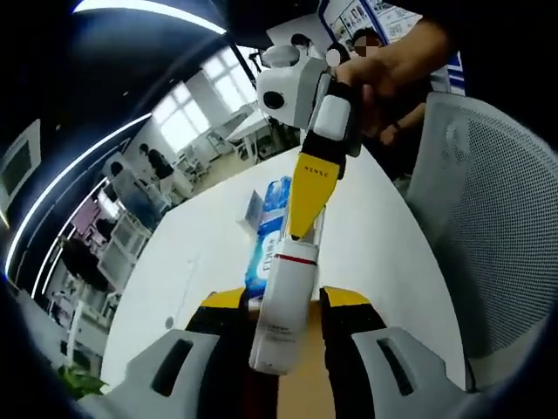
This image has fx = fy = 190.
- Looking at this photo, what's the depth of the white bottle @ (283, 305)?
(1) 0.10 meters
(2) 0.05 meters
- 1
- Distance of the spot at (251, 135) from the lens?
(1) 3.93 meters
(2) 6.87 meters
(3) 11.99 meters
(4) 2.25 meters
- 4
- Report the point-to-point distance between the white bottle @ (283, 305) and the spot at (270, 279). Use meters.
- 0.02 meters
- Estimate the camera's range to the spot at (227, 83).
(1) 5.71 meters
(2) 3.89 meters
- 2
